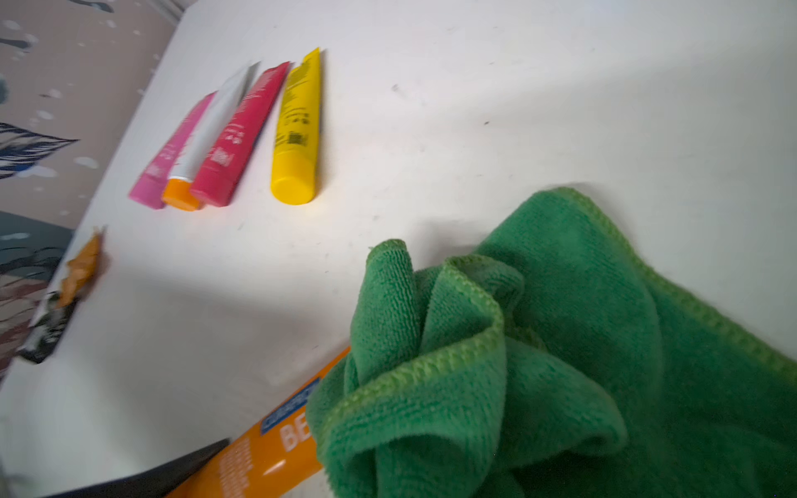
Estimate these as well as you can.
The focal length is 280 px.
If this photo were rotated 180 degrees, would the green cloth at (607, 358) end up left of centre? Answer: yes
Copying the photo's arrangement of the yellow tube at (292, 170) and the pink tube at (150, 185) onto a shelf, which side would the yellow tube at (292, 170) occupy, right or left? Answer: right
Supposing the image were spun a quarter turn four times, would the yellow tube at (292, 170) lie to the right or left of the pink tube at (150, 185)? Answer: right
With equal real widths, which would appear narrower in the image: the pink tube at (150, 185) or the yellow tube at (292, 170)? Answer: the pink tube
Is a right pan the correct fix for the green cloth at (607, 358) being off-centre? Answer: yes
